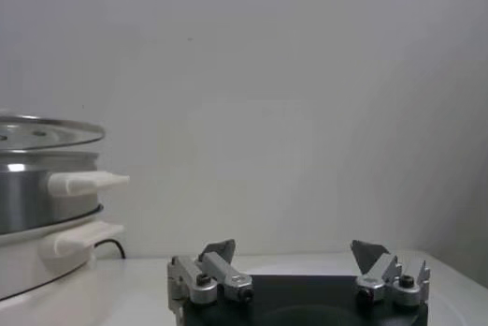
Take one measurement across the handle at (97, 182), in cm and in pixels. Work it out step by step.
True size ≈ 8.6 cm
Opposite edges: (47, 185), (127, 181)
Size in the image = √((127 − 47)² + (185 − 181)²) = 80 px
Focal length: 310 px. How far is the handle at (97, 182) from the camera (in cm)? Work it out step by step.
Depth = focal length × true size ÷ size in the image = 310 × 8.6 ÷ 80 = 33.3 cm
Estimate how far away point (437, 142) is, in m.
0.673
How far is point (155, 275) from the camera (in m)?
0.557
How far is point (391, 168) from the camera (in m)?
0.673
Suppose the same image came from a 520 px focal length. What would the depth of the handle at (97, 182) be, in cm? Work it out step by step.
Depth = focal length × true size ÷ size in the image = 520 × 8.6 ÷ 80 = 55.9 cm
